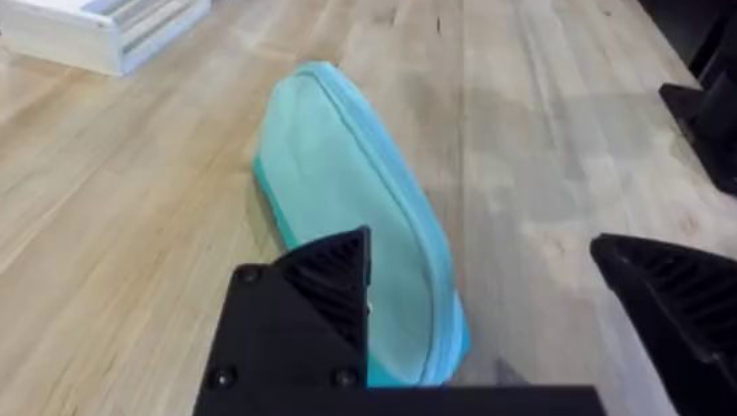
<question>Please compare the spot at pixel (603,185) and the spot at pixel (611,307) and say which is nearer to the camera.</question>
<answer>spot at pixel (611,307)</answer>
<question>From where this photo was taken, how far away is the spot at pixel (71,389) in cm? Just the number.</question>
<answer>23.8</answer>
<question>Do you think the spot at pixel (200,98) or the spot at pixel (531,78) is closer to the camera?</question>
<answer>spot at pixel (200,98)</answer>
<question>Say the depth of the spot at pixel (531,326). (Unit: cm) Just the number.</question>
<answer>31.2</answer>
<question>how far is the spot at pixel (200,98) from the spot at pixel (611,307) in real life
(Unit: cm) Just the number.</question>
<answer>39.5</answer>
<question>Report the depth value at the spot at pixel (736,93). (Unit: cm) Just the number.</question>
<answer>46.0</answer>
